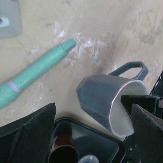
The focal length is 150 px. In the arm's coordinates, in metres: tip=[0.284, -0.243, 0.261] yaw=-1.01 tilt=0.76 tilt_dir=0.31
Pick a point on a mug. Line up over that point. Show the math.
Mug: pixel (104, 96)
Going straight down, the gripper lands at: (75, 81)
Offset right in the picture ≈ 0.025 m
Offset up in the picture ≈ -0.002 m
Picture right, in the arm's axes = (cos(yaw), sin(yaw)) = (cos(-1.01), sin(-1.01)) = (0.532, -0.847)
Picture up, in the arm's axes = (-sin(yaw), cos(yaw)) = (0.847, 0.532)
Move = offset right * picture right + offset up * picture up = 0.025 * (0.532, -0.847) + (-0.002) * (0.847, 0.532) = (0.012, -0.022) m
New position = tip + move = (0.284, -0.243) + (0.012, -0.022) = (0.296, -0.265) m
Distance to move = sqrt(0.012^2 + (-0.022)^2) = 0.025 m
Lined up before the move (within 0.02 m)? 0.025 >= 0.02, so no
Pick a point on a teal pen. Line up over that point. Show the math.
Teal pen: pixel (30, 78)
Going straight down, the gripper lands at: (75, 81)
Offset right in the picture ≈ -0.103 m
Offset up in the picture ≈ 0.013 m
Picture right, in the arm's axes = (cos(yaw), sin(yaw)) = (cos(-1.01), sin(-1.01)) = (0.532, -0.847)
Picture up, in the arm's axes = (-sin(yaw), cos(yaw)) = (0.847, 0.532)
Move = offset right * picture right + offset up * picture up = -0.103 * (0.532, -0.847) + 0.013 * (0.847, 0.532) = (-0.044, 0.094) m
New position = tip + move = (0.284, -0.243) + (-0.044, 0.094) = (0.240, -0.149) m
Distance to move = sqrt((-0.044)^2 + 0.094^2) = 0.104 m
Lined up before the move (within 0.02 m)? 0.104 >= 0.02, so no
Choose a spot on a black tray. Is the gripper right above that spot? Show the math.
Black tray: pixel (98, 141)
Going straight down, the gripper lands at: (75, 81)
Offset right in the picture ≈ 0.066 m
Offset up in the picture ≈ -0.179 m
Picture right, in the arm's axes = (cos(yaw), sin(yaw)) = (cos(-1.01), sin(-1.01)) = (0.532, -0.847)
Picture up, in the arm's axes = (-sin(yaw), cos(yaw)) = (0.847, 0.532)
Move = offset right * picture right + offset up * picture up = 0.066 * (0.532, -0.847) + (-0.179) * (0.847, 0.532) = (-0.117, -0.151) m
New position = tip + move = (0.284, -0.243) + (-0.117, -0.151) = (0.167, -0.394) m
Distance to move = sqrt((-0.117)^2 + (-0.151)^2) = 0.191 m
Lined up (within 0.02 m)? 0.191 >= 0.02, so no
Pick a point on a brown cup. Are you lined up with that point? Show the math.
Brown cup: pixel (62, 152)
Going straight down, the gripper lands at: (75, 81)
Offset right in the picture ≈ -0.035 m
Offset up in the picture ≈ -0.180 m
Picture right, in the arm's axes = (cos(yaw), sin(yaw)) = (cos(-1.01), sin(-1.01)) = (0.532, -0.847)
Picture up, in the arm's axes = (-sin(yaw), cos(yaw)) = (0.847, 0.532)
Move = offset right * picture right + offset up * picture up = -0.035 * (0.532, -0.847) + (-0.180) * (0.847, 0.532) = (-0.171, -0.066) m
New position = tip + move = (0.284, -0.243) + (-0.171, -0.066) = (0.113, -0.309) m
Distance to move = sqrt((-0.171)^2 + (-0.066)^2) = 0.183 m
Lined up (within 0.02 m)? 0.183 >= 0.02, so no
